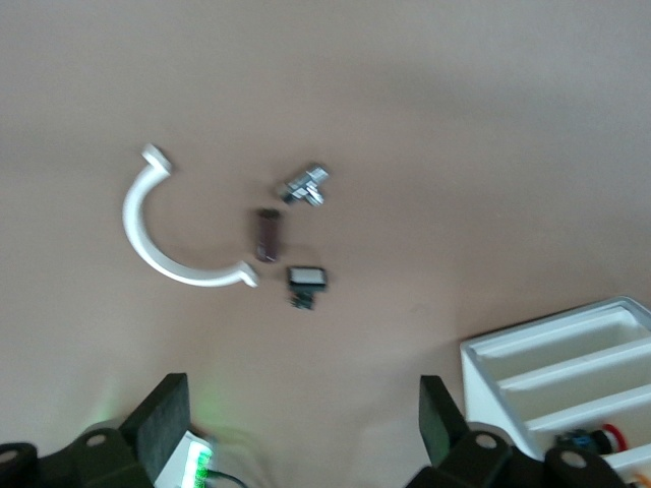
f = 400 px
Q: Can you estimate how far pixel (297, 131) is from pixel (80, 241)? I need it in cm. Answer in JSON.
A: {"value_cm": 29.0}
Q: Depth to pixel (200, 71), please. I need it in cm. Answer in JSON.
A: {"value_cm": 39.3}
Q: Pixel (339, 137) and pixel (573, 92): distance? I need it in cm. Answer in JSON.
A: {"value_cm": 27.7}
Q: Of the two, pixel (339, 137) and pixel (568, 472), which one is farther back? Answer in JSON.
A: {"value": "pixel (339, 137)"}
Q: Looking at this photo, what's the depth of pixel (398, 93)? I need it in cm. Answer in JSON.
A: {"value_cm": 42.8}
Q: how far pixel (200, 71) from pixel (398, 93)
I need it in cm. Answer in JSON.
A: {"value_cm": 20.7}
